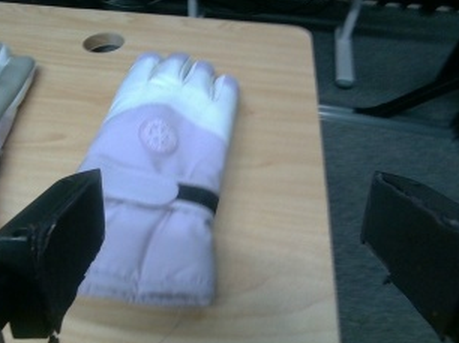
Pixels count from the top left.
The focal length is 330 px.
required jaw opening for the round embossed badge at <158, 134>: 1.1 inches
the round embossed badge at <158, 134> z distance from camera: 9.4 inches
